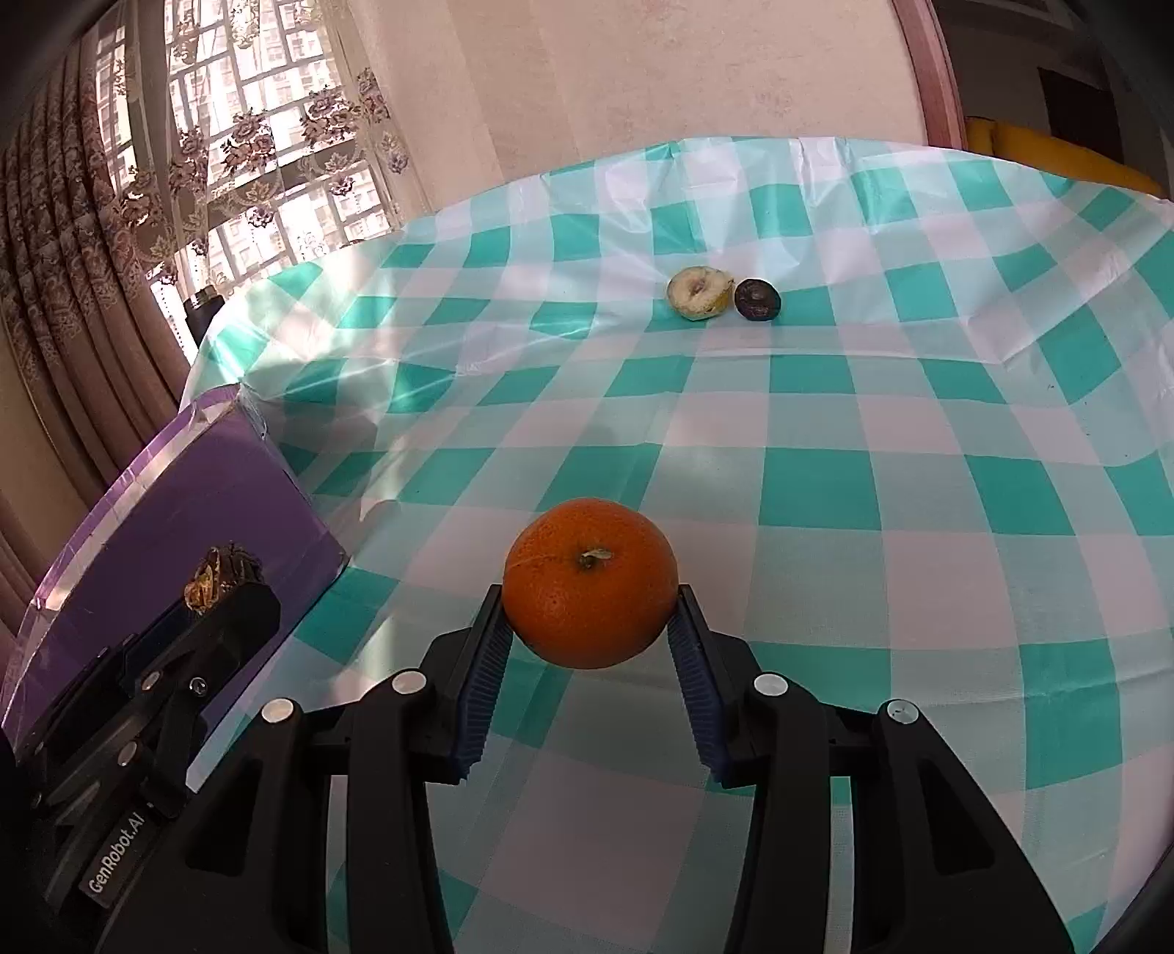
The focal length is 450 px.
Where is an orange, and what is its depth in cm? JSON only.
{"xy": [588, 584], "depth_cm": 9.8}
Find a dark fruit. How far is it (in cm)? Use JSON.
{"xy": [756, 299], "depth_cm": 34.5}
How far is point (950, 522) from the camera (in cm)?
15.5
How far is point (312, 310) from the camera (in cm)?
40.6
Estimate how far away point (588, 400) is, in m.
0.32
